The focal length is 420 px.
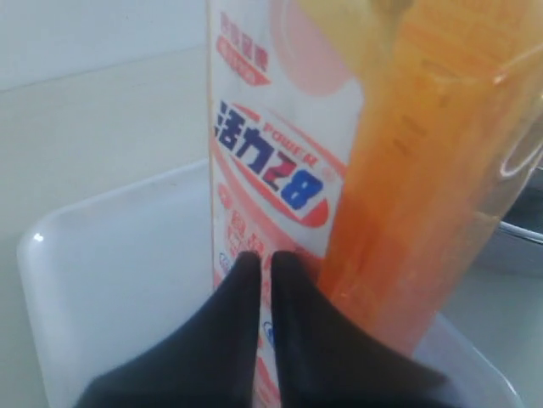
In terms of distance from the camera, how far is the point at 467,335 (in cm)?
24.3

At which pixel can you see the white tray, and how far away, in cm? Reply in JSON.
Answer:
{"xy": [111, 272], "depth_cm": 26.0}

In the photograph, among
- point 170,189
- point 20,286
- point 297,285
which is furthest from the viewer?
point 170,189

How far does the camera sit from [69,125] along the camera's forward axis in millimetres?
368

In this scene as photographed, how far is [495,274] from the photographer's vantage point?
0.26m

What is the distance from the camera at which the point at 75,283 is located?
25.3cm

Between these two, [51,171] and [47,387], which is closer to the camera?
[47,387]

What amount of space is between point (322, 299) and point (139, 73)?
40.6cm

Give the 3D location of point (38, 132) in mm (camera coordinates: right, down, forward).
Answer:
(-196, -45, 358)

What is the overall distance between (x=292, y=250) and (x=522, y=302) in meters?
0.21

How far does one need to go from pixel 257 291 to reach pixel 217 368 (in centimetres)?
3.7

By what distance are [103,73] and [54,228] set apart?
0.703ft

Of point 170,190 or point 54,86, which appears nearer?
point 170,190

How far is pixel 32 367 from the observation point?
21.6 cm

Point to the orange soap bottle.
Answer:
(407,213)

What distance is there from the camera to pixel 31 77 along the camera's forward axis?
1.380ft

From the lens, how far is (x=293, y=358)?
0.06m

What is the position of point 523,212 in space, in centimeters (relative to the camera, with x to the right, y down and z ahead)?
(16.3, 1.7, 27.2)

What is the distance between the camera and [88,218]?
0.947 feet
